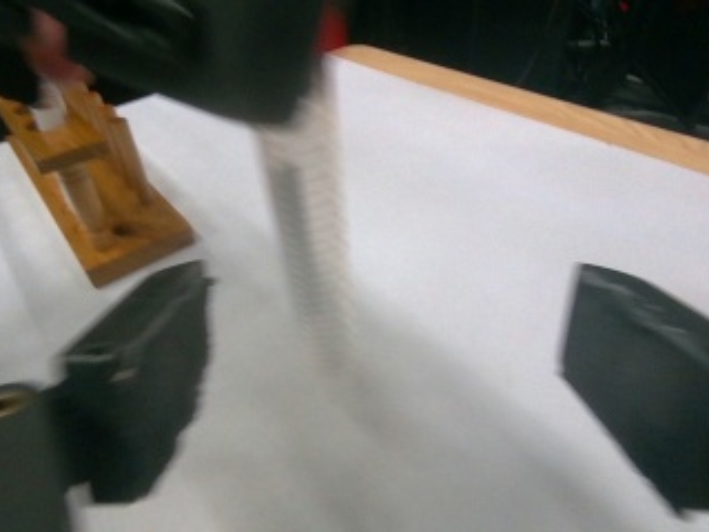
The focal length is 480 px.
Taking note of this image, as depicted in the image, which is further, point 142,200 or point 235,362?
point 142,200

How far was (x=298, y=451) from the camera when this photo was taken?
202mm

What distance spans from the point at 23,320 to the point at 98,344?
254mm

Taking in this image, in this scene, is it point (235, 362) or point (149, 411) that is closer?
point (149, 411)

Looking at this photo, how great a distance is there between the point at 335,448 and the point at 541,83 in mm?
1559

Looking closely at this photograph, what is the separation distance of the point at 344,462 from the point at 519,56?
1.517 meters

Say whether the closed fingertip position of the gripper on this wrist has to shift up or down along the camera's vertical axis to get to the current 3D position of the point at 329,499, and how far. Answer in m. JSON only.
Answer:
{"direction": "down", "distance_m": 0.085}

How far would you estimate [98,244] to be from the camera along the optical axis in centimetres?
28.7

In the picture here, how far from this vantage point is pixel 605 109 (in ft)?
5.951

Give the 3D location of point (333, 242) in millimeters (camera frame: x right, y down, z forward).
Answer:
(-5, -5, 113)

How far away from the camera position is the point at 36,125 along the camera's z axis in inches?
10.37

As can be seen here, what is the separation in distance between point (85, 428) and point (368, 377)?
6.80 inches

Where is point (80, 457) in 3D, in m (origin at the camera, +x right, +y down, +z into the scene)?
(-0.038, 0.027, 0.066)

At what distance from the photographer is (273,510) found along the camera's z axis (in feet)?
0.603

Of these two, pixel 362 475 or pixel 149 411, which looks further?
pixel 362 475

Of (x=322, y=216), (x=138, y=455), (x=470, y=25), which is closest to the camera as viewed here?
(x=138, y=455)

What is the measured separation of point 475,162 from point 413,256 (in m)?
0.122

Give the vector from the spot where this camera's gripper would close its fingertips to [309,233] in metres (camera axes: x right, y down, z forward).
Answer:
(-0.015, -0.013, -0.005)

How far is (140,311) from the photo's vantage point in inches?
2.91

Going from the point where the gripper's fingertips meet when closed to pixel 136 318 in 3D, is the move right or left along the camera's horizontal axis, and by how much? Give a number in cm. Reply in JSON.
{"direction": "left", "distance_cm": 3.8}

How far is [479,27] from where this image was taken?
4.729ft

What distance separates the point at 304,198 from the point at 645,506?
0.176m

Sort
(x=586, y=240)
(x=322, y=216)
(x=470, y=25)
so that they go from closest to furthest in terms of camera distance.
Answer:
(x=322, y=216)
(x=586, y=240)
(x=470, y=25)

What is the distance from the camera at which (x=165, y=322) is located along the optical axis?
0.236 feet

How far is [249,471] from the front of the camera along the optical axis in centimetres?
19.6

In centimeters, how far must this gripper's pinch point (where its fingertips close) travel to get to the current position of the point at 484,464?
12.0

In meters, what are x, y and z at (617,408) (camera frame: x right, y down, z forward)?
(0.043, 0.024, 0.080)
